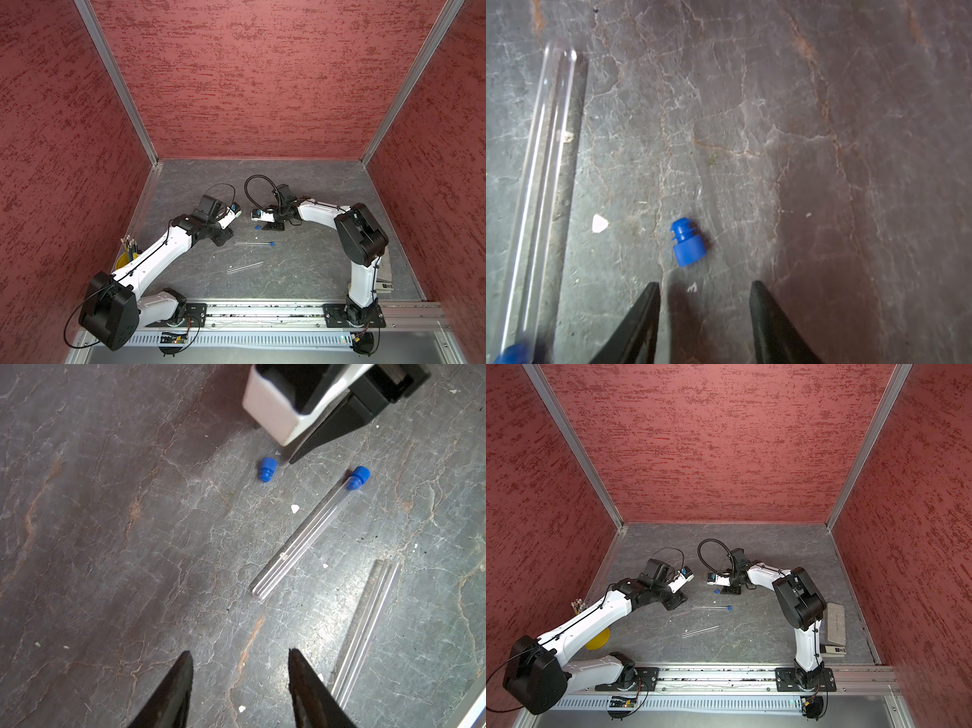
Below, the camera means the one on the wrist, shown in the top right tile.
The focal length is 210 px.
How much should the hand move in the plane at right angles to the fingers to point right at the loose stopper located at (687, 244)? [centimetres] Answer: To line the gripper up with the loose stopper located at (687, 244), it should move 0.8 centimeters left and 1.4 centimeters up.
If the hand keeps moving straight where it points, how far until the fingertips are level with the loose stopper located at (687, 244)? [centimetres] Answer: The gripper's remaining advance to be level with the loose stopper located at (687, 244) is 1.7 centimeters.
